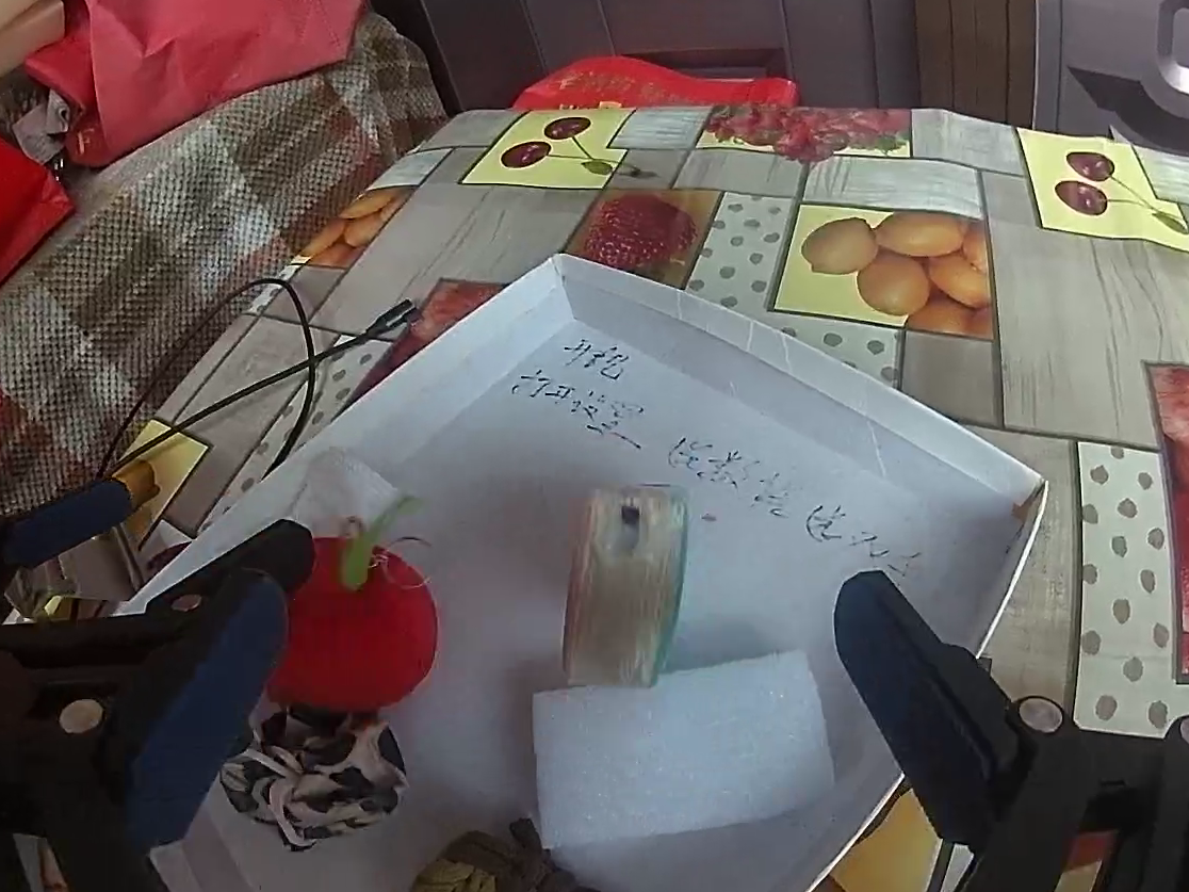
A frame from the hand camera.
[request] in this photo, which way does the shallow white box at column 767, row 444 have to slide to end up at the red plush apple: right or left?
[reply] Left.
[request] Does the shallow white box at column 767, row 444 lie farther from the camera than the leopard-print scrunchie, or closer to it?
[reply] Farther.
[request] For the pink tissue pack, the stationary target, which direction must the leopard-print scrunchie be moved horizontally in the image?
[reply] Right.
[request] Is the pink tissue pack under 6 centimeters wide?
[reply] Yep.
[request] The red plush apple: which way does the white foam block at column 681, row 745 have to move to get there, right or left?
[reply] Left.
